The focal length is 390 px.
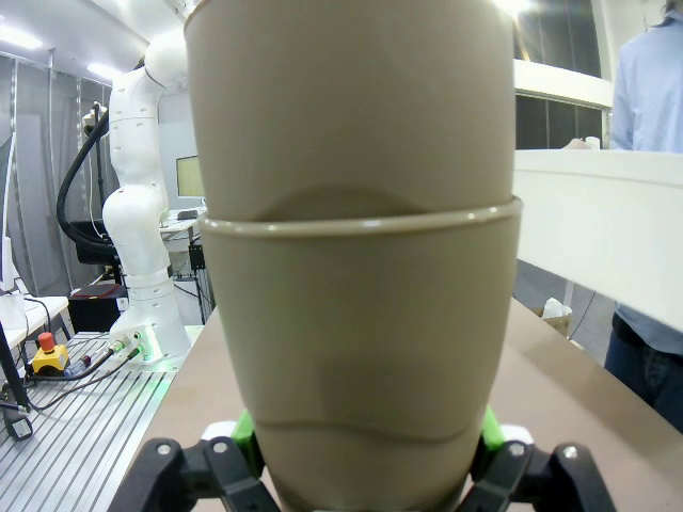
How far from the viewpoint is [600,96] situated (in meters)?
5.133

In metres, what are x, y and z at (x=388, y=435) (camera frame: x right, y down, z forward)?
(0.011, 0.038, 0.082)

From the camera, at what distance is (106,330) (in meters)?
1.986

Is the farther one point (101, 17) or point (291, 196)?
point (101, 17)

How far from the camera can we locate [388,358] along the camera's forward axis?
0.243 feet

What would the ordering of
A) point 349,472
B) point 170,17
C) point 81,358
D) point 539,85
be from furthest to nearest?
1. point 539,85
2. point 170,17
3. point 81,358
4. point 349,472

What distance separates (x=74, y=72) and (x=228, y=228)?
5.171 meters

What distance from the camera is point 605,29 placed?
4.320 metres

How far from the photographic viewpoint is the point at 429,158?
0.209 ft

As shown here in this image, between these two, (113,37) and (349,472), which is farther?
(113,37)

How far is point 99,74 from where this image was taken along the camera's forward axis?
374.8 cm

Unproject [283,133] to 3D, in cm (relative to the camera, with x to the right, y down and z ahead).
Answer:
(-1.0, -2.4, 6.4)

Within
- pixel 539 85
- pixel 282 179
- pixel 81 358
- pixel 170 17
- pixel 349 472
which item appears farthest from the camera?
pixel 539 85

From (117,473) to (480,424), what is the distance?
60.0 cm

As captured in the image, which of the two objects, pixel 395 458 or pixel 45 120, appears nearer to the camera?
pixel 395 458

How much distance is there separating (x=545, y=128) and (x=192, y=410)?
22.477 feet

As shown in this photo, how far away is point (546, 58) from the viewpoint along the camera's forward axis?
4977mm

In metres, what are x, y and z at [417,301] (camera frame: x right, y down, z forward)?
(0.014, 0.006, 0.070)

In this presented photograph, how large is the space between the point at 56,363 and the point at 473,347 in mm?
941

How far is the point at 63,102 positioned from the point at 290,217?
16.414 feet

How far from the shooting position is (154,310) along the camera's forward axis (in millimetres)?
778

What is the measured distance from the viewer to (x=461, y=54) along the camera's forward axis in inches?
2.34

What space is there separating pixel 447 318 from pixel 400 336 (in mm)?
10
